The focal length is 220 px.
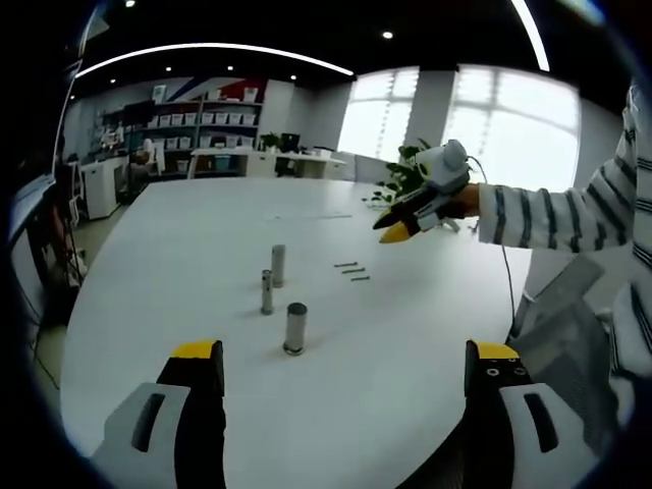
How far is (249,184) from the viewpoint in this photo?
2.841ft

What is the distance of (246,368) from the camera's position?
18.8 centimetres

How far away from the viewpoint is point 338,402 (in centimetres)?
17.7

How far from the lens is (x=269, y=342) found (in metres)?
0.227

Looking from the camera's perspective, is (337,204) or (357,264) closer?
(357,264)

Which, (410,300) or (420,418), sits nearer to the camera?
(420,418)

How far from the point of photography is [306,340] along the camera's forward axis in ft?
0.798

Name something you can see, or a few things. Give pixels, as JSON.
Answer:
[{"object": "striped sleeve", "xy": [554, 220]}]

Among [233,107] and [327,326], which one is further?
[233,107]

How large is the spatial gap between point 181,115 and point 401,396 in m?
5.675

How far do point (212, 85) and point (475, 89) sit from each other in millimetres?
5655

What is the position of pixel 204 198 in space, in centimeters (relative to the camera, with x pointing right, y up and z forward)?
(-46.8, 17.5, 61.8)

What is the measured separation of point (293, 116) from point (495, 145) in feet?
15.759

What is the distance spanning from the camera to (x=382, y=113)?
3169 mm

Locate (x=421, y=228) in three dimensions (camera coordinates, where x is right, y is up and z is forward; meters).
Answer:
(0.130, 0.033, 0.327)

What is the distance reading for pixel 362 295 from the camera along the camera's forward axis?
34.6 cm

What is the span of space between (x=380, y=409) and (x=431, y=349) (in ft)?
0.407

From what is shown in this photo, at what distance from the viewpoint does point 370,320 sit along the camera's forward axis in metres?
0.299
